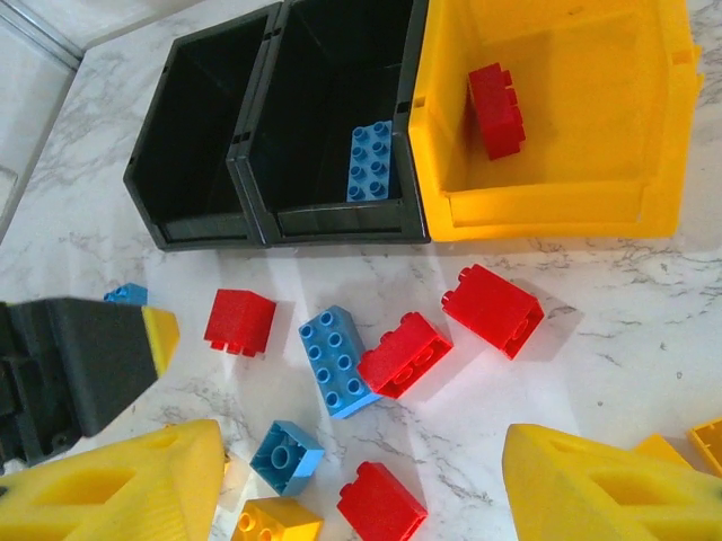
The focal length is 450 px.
- The yellow-orange bin near <542, 209> or the blue eight-stud brick near <371, 160>: which one is farther away from the camera?
[1] the blue eight-stud brick
[2] the yellow-orange bin
- 1
- The small red brick near <381, 502> or the long blue brick near <335, 361>: which one is farther away from the camera?
[1] the small red brick
[2] the long blue brick
- 2
- The yellow brick near <276, 521> or the small blue brick near <287, 457>: which one is farther away from the camera?
[1] the small blue brick
[2] the yellow brick
- 1
- Grasp planning: width of the small blue brick near <287, 457>?
[1] 36 mm
[2] 157 mm
[3] 327 mm
[4] 75 mm
- 1
